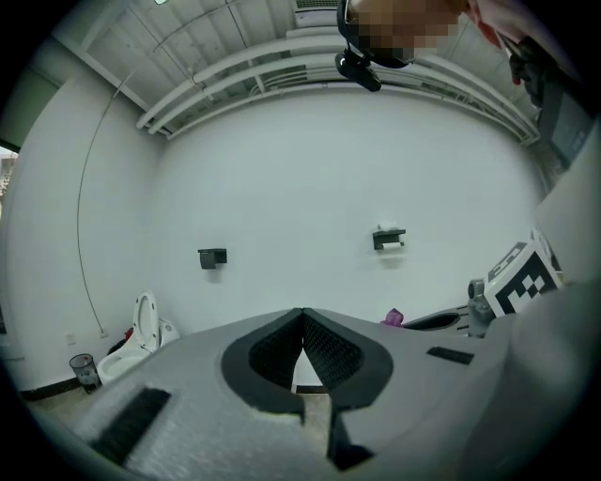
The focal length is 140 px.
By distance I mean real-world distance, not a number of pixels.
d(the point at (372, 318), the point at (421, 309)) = 35.9 cm
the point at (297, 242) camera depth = 86.9 cm
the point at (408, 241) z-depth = 77.6 cm
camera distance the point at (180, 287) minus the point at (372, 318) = 20.7 cm
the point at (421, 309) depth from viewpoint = 71.4 cm
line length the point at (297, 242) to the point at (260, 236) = 24.7 cm
